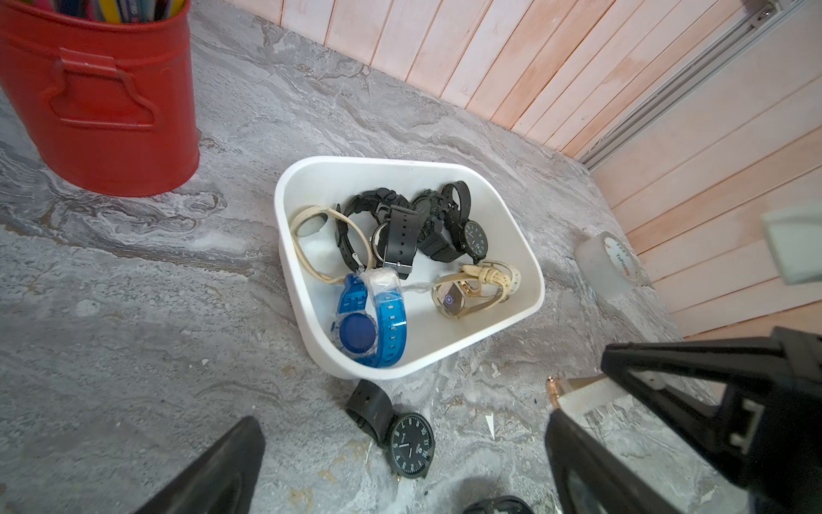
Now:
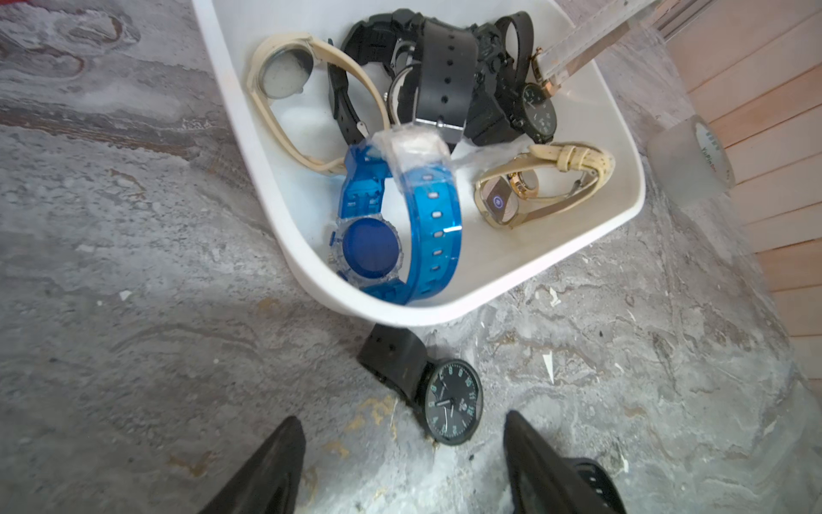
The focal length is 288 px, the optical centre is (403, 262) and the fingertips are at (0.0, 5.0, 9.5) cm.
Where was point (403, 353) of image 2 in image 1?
[374, 401]
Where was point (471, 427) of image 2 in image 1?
[425, 466]
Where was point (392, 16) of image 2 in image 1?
[376, 192]
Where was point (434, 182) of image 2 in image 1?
[391, 300]
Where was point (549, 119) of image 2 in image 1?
[482, 244]
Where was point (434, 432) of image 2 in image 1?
[397, 467]
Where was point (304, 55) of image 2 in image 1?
[323, 215]
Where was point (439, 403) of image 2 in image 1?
[401, 445]
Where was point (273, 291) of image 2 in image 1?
[292, 361]
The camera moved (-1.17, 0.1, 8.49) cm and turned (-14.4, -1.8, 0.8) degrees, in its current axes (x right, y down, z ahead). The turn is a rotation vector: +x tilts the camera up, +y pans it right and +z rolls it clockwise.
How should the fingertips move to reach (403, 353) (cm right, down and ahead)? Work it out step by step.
Same point in image 1: (374, 401)
Lens distortion: small, but non-square pixels can throw off triangulation
Estimated depth ~ 11.9 cm
Right of the camera ~ 0.0 cm
Down from the camera ~ 3.5 cm
Offset = (right, down, depth) - fingertips = (0.0, 3.5, 11.9) - (0.0, 5.0, 9.5) = (0.0, -1.5, 2.4) cm
Would closing now pinch that exact spot? no
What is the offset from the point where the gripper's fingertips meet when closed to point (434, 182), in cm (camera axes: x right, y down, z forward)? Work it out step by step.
Same point in image 1: (391, 300)
Lens distortion: small, but non-square pixels can throw off triangulation
Estimated depth ~ 9.2 cm
Right of the camera ~ 1.0 cm
Down from the camera ~ -2.4 cm
Offset = (right, down, depth) - fingertips = (1.0, -2.4, 9.2) - (0.0, 5.0, 9.5) = (1.0, -7.4, -0.3) cm
Would closing now pinch that exact spot? no
